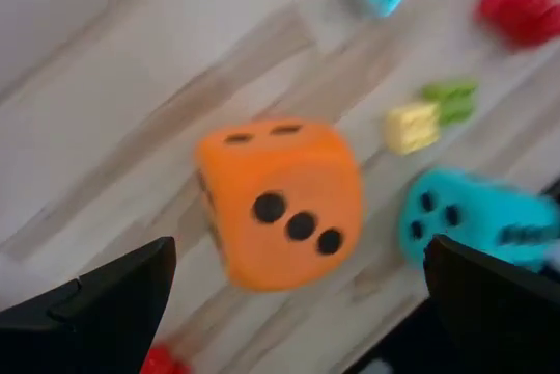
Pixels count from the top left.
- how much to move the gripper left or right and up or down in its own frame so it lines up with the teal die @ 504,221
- Right 15.1 cm, down 4.3 cm.
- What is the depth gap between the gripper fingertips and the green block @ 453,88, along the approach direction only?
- 16.1 cm.
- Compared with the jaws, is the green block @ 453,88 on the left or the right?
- Right.
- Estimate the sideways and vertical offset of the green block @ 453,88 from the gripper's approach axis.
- Right 12.6 cm, up 4.2 cm.
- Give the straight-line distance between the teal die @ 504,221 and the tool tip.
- 19.2 cm.
